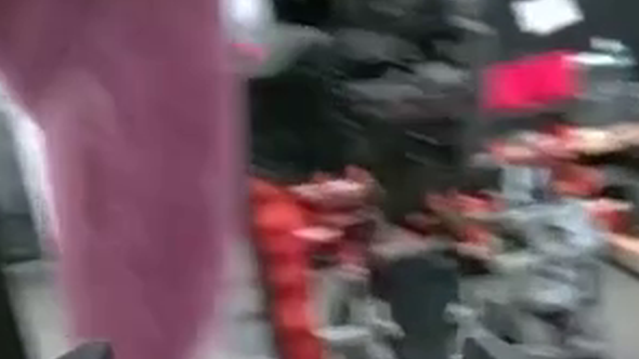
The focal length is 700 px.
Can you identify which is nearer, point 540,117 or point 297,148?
point 297,148

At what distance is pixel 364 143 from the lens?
29.3cm

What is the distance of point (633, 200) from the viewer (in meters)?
2.253

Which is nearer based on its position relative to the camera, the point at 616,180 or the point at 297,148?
the point at 297,148

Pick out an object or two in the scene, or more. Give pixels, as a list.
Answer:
- maroon hat (100,111)

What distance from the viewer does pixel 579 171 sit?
91.05 inches

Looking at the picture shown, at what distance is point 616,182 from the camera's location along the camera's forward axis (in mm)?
2338

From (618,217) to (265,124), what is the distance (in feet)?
7.482

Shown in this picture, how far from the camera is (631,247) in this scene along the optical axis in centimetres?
223.2

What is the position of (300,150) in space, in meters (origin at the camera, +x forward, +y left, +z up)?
(0.292, 0.009, 0.012)

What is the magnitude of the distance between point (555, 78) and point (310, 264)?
3.276 feet

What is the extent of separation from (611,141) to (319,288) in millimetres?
1035

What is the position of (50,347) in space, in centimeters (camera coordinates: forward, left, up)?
(476.1, 195.3, -121.8)

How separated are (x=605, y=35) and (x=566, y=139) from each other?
3155mm

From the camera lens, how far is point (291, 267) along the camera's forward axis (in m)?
2.627

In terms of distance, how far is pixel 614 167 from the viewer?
7.668ft

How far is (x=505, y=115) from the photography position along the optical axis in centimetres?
226.0
